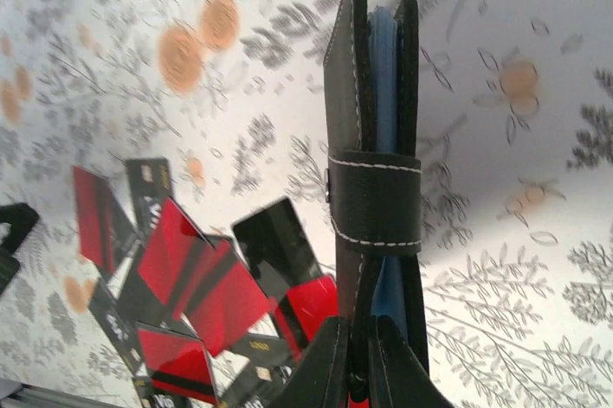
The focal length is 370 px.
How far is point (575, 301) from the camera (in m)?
0.142
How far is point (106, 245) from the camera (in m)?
0.316
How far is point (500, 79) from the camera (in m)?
0.140
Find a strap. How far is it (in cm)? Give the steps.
Pixel: (373, 183)
Endpoints: (374, 152), (374, 254)
Span in the image = 254 - 152 = 102 px
Physical span ≈ 2.1 cm
Depth = focal length * physical span / span in the image = 370 * 2.1 / 102 = 7.6 cm
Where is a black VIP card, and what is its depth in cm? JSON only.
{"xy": [120, 332], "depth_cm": 33.6}
